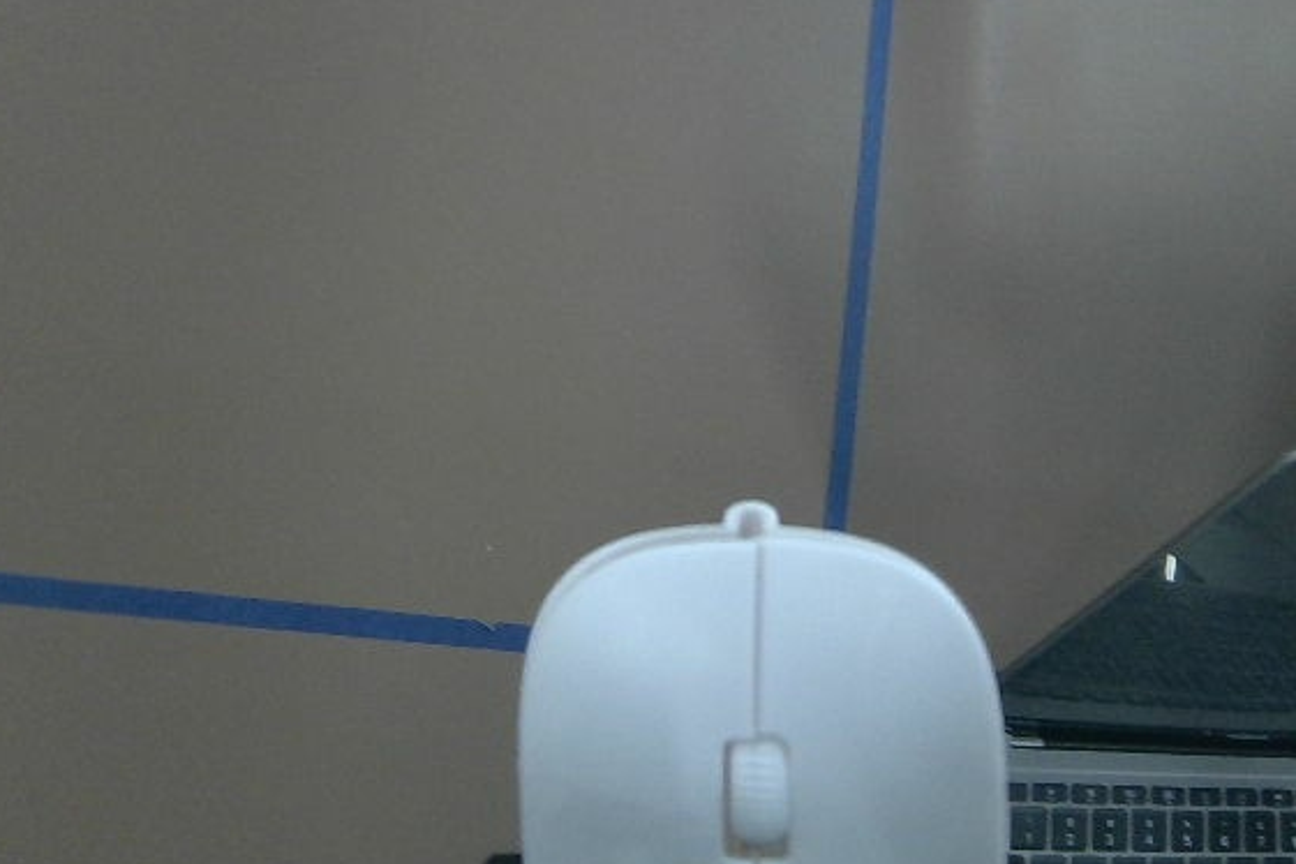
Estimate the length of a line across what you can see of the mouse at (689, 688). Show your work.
Real span ~ 5.8 cm
Opposite edges: (520, 688), (996, 688)
Apparent span = 996 - 520 = 476 px
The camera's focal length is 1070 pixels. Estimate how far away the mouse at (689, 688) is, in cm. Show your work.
Distance = focal length * real span / apparent span = 1070 * 5.8 / 476 = 13.0 cm
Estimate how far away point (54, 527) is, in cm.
36.2
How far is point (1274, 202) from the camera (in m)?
0.54
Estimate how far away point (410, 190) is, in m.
0.42
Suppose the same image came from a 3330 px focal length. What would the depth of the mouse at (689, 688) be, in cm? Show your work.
Distance = focal length * real span / apparent span = 3330 * 5.8 / 476 = 40.6 cm
